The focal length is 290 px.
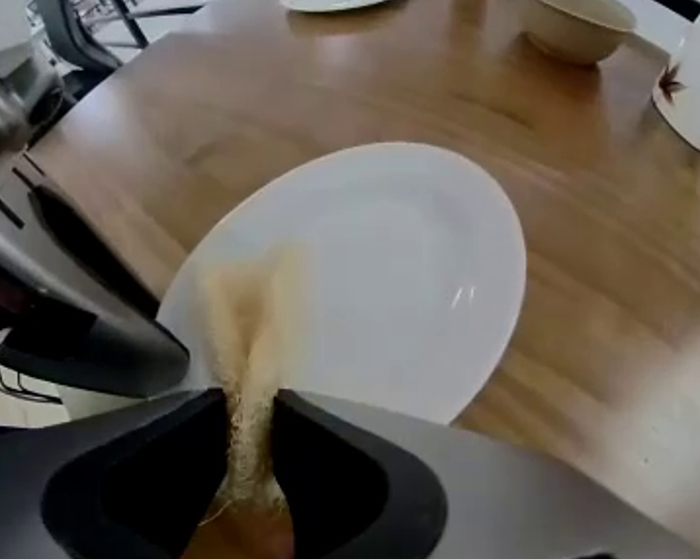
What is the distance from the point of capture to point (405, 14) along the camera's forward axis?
240 millimetres

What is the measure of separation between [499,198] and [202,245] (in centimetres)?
14.7

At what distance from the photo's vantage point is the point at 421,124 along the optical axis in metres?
0.181

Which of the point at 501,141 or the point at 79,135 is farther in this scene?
the point at 79,135

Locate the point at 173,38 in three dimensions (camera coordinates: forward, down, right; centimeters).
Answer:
(27.5, -33.0, -21.8)

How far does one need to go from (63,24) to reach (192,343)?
4.150ft

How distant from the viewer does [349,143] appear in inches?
6.99

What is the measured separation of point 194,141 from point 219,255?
121 mm

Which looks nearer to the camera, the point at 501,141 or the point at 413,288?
the point at 413,288

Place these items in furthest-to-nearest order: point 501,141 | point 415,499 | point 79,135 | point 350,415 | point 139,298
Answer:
point 79,135, point 501,141, point 139,298, point 350,415, point 415,499

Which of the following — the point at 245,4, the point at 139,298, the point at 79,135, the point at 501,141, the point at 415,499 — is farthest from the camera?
the point at 245,4

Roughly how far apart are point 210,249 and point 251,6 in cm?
37.7

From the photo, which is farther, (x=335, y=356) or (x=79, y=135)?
(x=79, y=135)

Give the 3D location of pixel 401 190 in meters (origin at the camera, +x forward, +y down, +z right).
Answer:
(0.148, -0.043, 0.027)

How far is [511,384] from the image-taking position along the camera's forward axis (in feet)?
0.419

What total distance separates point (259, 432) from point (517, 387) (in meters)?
0.107

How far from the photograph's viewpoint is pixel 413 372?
125 mm

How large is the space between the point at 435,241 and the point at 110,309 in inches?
5.33

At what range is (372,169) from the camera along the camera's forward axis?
0.488 ft

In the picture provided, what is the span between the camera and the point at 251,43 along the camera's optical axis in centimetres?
23.9

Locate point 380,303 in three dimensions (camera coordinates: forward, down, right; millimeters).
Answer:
(137, 11, 14)

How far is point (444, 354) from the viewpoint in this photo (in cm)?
12.5

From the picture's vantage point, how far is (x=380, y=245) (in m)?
0.145
